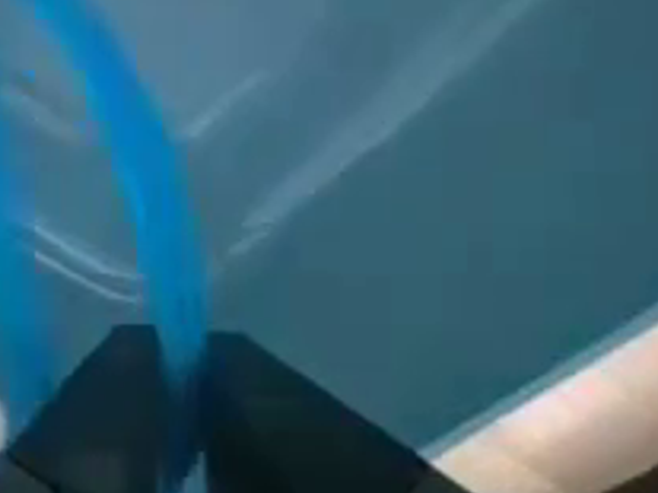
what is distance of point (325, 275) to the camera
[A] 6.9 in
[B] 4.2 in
A
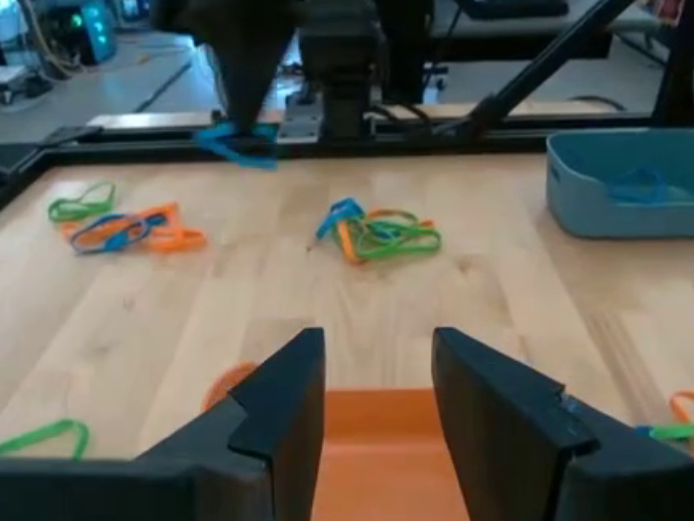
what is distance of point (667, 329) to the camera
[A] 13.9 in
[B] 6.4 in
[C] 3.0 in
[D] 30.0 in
A
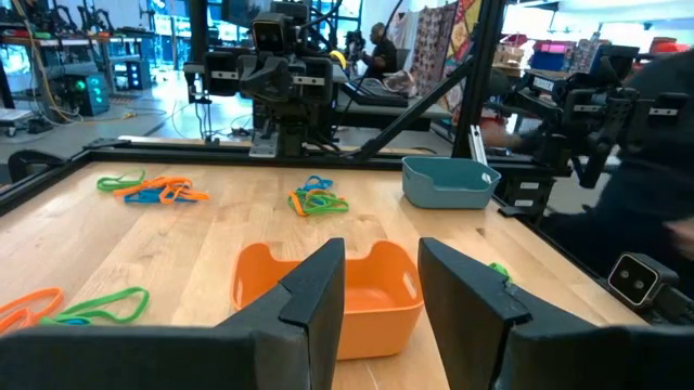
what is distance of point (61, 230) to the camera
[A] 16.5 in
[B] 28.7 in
A
